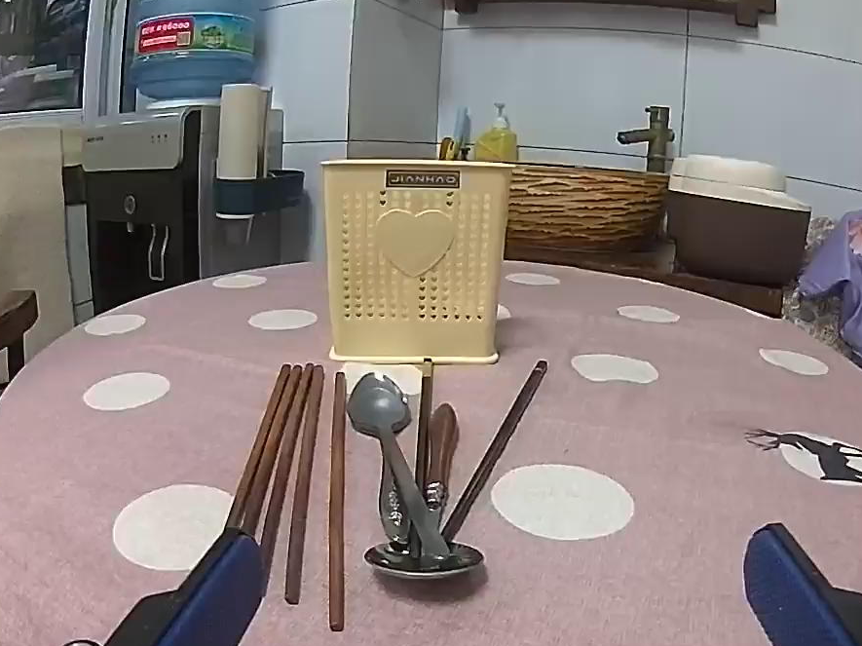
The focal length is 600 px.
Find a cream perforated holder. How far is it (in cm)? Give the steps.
Position in the image: (416, 230)
Endpoints: (417, 159), (417, 361)
Span in the image = 361 - 159 = 202 px
Real span ≈ 15.3 cm
Depth = focal length * real span / span in the image = 600 * 15.3 / 202 = 45.4 cm
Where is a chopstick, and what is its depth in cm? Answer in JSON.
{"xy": [525, 397], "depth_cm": 40.4}
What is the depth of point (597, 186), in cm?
93.2
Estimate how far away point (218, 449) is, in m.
0.313
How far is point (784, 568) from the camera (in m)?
0.094
